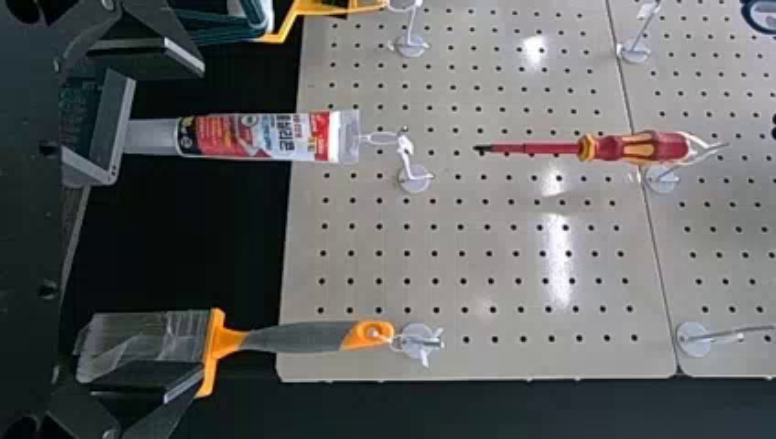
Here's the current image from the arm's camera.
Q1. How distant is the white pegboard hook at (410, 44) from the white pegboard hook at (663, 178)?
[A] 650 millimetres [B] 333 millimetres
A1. [B]

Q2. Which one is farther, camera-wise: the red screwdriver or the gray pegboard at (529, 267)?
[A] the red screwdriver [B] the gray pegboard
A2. [B]

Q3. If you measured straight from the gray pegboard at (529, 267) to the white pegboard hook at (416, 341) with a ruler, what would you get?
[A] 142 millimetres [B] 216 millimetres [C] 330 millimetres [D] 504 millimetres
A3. [A]

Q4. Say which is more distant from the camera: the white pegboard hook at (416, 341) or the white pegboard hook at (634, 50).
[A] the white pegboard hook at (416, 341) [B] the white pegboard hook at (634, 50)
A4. [B]

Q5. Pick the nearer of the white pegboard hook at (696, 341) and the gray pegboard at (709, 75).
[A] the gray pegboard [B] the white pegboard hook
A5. [B]

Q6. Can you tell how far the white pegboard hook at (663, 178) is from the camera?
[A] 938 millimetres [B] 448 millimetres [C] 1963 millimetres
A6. [B]

